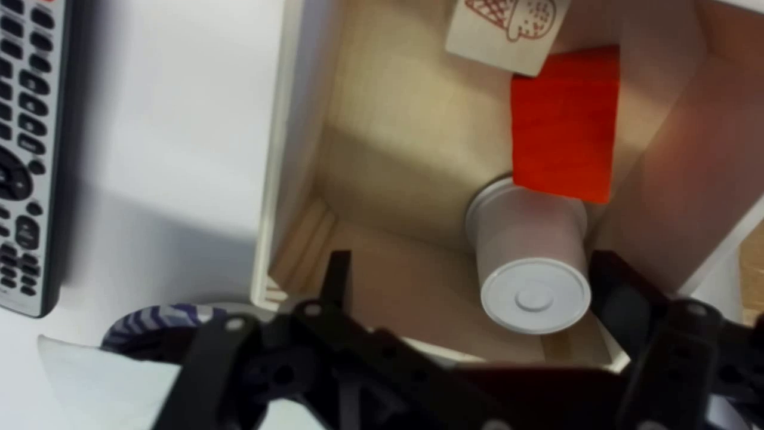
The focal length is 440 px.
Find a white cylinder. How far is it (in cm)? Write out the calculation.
Position in the image: (526, 224)
Edge pixels: (477, 259), (584, 252)
Size in the image = sqrt((584 - 477)^2 + (259 - 252)^2) = 107 px
Actual size: about 3.8 cm
Depth = focal length * actual size / size in the image = 440 * 3.8 / 107 = 15.6 cm
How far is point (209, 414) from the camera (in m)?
0.081
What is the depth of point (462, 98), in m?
0.172
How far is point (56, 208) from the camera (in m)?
0.212
